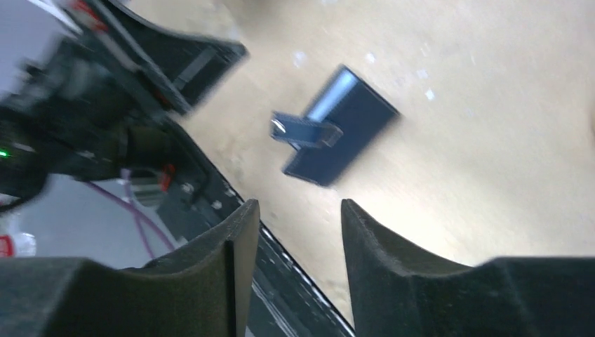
**From this vantage point, how far off is the surface at [393, 129] in cm? Tell me briefly.**
30.3 cm from the camera.

**Is it the surface at [104, 70] or the surface at [422, 134] that's farther from the camera? Tell me briefly.**
The surface at [422, 134] sits farther back.

**Is it the surface at [123, 92] or the surface at [437, 316] that's farther from the camera? Tell me briefly.**
The surface at [123, 92] is further away.

**The surface at [380, 32] is further than the surface at [191, 61] by how much in cm? Tell me briefly.**
Estimated 6.0 cm.

